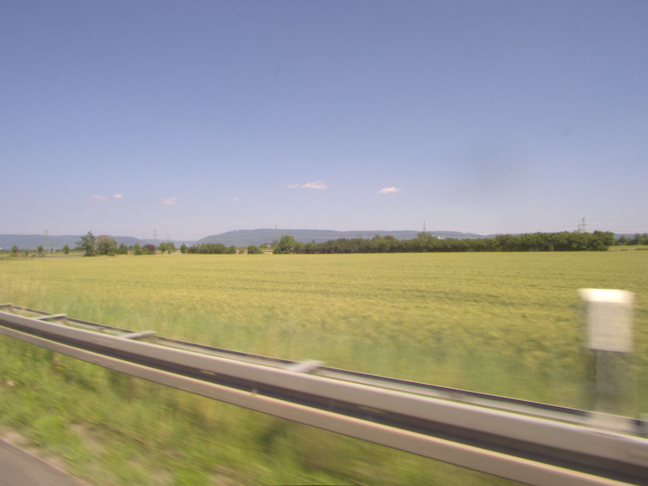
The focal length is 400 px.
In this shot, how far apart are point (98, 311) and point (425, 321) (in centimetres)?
762

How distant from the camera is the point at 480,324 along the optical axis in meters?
9.63

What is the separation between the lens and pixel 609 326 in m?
10.5

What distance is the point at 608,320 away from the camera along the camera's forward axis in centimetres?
1147

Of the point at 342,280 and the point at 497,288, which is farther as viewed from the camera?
the point at 342,280

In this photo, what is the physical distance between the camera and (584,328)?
993cm

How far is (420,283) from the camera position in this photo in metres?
25.1

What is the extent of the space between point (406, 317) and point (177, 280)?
21.9 meters

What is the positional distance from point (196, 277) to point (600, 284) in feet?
92.1

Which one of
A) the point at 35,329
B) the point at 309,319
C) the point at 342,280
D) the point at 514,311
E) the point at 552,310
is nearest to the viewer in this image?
the point at 35,329

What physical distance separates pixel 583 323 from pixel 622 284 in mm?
16917

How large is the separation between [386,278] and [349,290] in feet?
26.8

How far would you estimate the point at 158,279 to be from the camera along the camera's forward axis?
97.9ft

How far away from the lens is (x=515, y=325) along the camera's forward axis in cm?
1009

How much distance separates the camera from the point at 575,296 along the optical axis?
59.2 ft

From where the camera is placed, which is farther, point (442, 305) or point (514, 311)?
point (442, 305)

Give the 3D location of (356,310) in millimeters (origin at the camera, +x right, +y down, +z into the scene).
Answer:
(975, 1981, 12160)

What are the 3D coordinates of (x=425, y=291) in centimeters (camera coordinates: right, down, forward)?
(528, 243, 2077)

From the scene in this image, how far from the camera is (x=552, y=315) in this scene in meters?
12.5

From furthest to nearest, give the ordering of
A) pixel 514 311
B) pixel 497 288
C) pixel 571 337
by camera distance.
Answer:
1. pixel 497 288
2. pixel 514 311
3. pixel 571 337

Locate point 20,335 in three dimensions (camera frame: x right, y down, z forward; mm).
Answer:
(-3719, 1081, 4738)

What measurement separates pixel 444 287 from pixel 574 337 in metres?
13.7

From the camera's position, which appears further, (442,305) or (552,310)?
(442,305)
